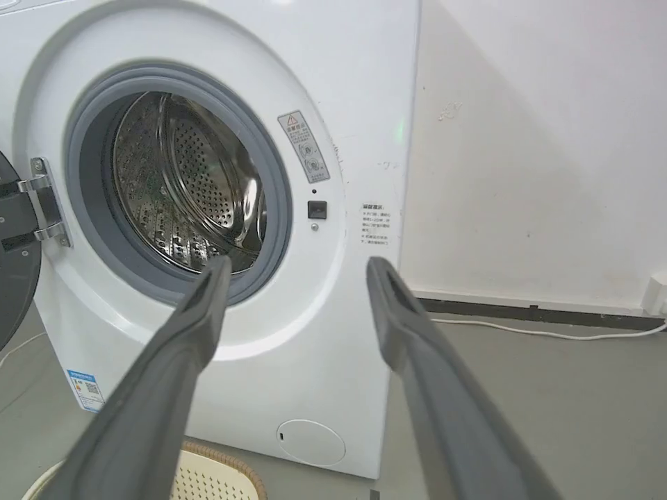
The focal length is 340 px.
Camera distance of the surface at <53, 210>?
About 45.6 centimeters.
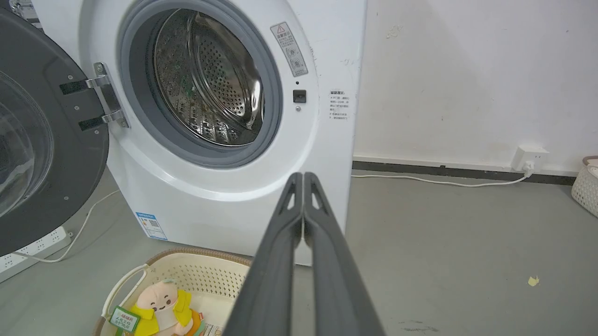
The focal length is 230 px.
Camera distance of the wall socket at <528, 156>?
About 81.8 centimeters.
